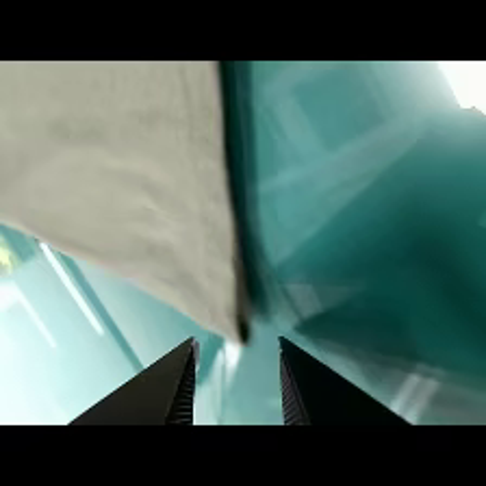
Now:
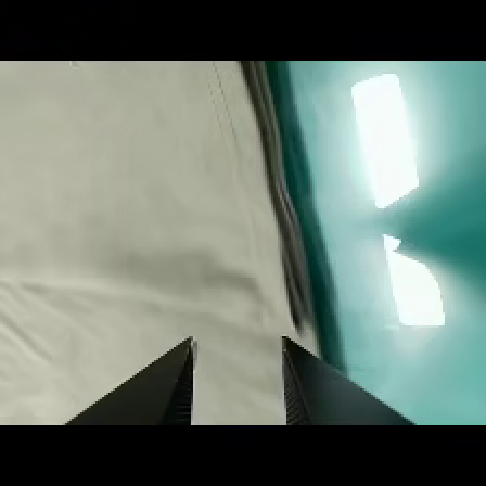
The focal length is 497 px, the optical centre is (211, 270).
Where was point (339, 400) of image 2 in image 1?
on the gripper
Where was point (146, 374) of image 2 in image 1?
on the gripper
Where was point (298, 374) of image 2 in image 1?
on the gripper
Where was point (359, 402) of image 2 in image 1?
on the gripper
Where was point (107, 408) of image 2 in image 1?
on the gripper
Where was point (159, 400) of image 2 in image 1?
on the gripper
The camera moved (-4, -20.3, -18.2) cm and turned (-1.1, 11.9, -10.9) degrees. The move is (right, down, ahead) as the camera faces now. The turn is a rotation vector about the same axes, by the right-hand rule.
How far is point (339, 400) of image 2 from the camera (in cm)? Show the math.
In image 1: it moves with the camera, so can't triangulate
Estimated depth ≈ 11.6 cm
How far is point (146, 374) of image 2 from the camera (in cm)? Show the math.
In image 1: it moves with the camera, so can't triangulate
Estimated depth ≈ 13.5 cm
